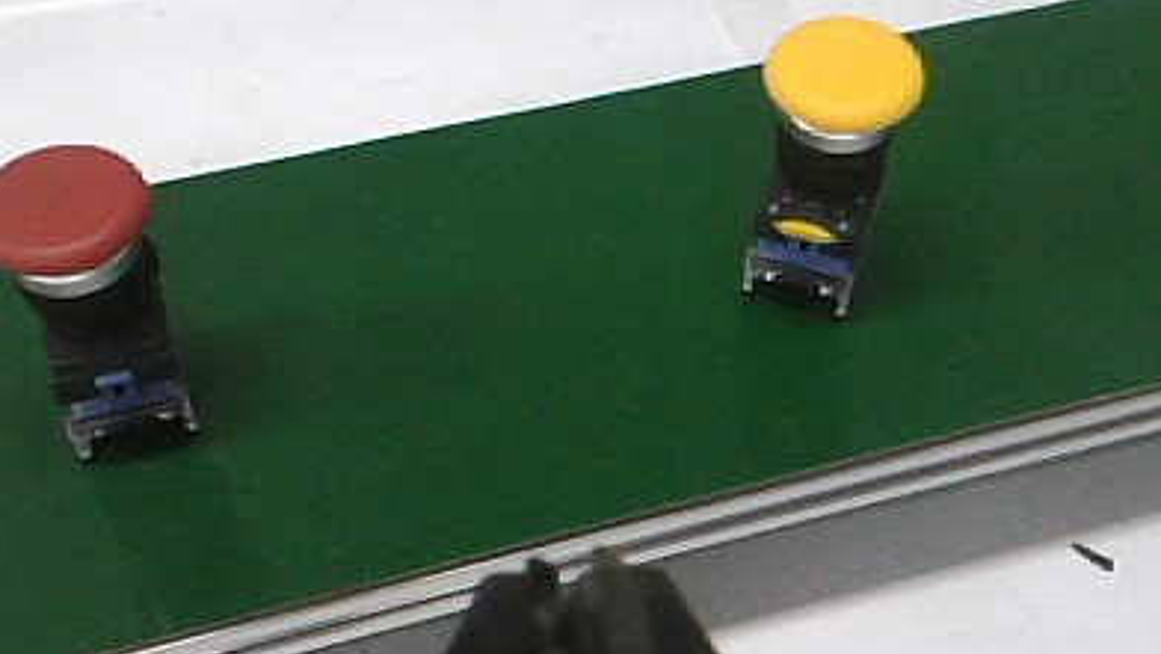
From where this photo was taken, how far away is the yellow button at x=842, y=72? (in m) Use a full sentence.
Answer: The camera sees the yellow button at x=842, y=72 at a depth of 0.336 m.
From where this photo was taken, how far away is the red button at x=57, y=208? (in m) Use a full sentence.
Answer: The camera sees the red button at x=57, y=208 at a depth of 0.314 m.
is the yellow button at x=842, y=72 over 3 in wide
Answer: nope
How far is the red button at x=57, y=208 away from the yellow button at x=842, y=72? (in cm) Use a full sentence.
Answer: The real-world distance between the red button at x=57, y=208 and the yellow button at x=842, y=72 is approximately 17.8 cm.
